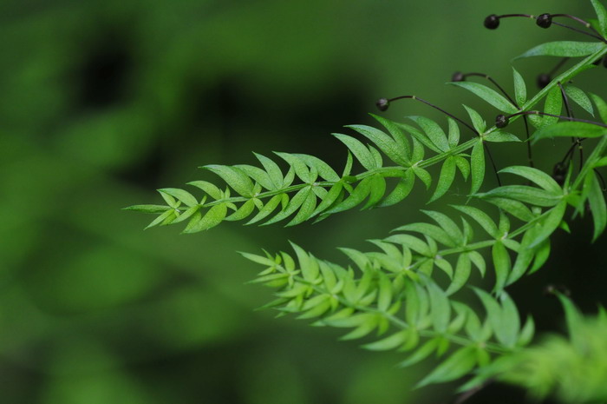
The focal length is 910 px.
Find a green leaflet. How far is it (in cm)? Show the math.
Location: (564, 49)
Edges: (514, 58), (605, 45)
Size in the image = sqrt((605 - 514)^2 + (58 - 45)^2) = 92 px
Physical size: about 1.5 cm
Distance from the camera = focal length * physical size / size in the image = 910 * 1.5 / 92 = 14.8 cm
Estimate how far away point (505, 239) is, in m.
0.145
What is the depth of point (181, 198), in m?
0.149
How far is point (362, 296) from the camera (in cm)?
13.2
